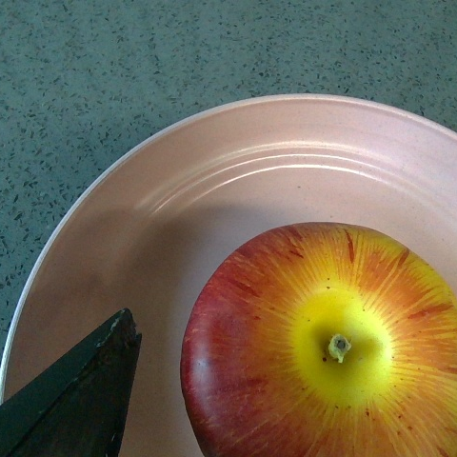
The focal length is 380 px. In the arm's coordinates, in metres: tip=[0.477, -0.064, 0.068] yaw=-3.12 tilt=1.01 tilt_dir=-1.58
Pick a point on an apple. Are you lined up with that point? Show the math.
Apple: at (328, 345)
Spot straight below the gripper: (287, 314)
Error right in the image ≈ 0.005 m
Error up in the image ≈ -0.013 m
Image right, in the arm's axes = (cos(yaw), sin(yaw)) = (cos(-3.12), sin(-3.12)) = (-1.000, -0.022)
Image up, in the arm's axes = (-sin(yaw), cos(yaw)) = (0.022, -1.000)
Move = error right × image right + error up × image up = 0.005 × (-1.000, -0.022) + (-0.013) × (0.022, -1.000) = (-0.005, 0.013) m
Target = tip + move = (0.477, -0.064) + (-0.005, 0.013) = (0.472, -0.051) m
Length of the move = √((-0.005)² + 0.013²) = 0.014 m
Lined up (within 0.02 m)? 0.014 < 0.02, so yes
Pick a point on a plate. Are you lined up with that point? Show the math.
Plate: at (247, 167)
Spot straight below the gripper: (287, 314)
Error right in the image ≈ -0.011 m
Error up in the image ≈ 0.069 m
Image right, in the arm's axes = (cos(yaw), sin(yaw)) = (cos(-3.12), sin(-3.12)) = (-1.000, -0.022)
Image up, in the arm's axes = (-sin(yaw), cos(yaw)) = (0.022, -1.000)
Move = error right × image right + error up × image up = -0.011 × (-1.000, -0.022) + 0.069 × (0.022, -1.000) = (0.013, -0.069) m
Target = tip + move = (0.477, -0.064) + (0.013, -0.069) = (0.490, -0.133) m
Length of the move = √(0.013² + (-0.069)²) = 0.070 m
Lined up (within 0.02 m)? 0.070 ≥ 0.02, so no
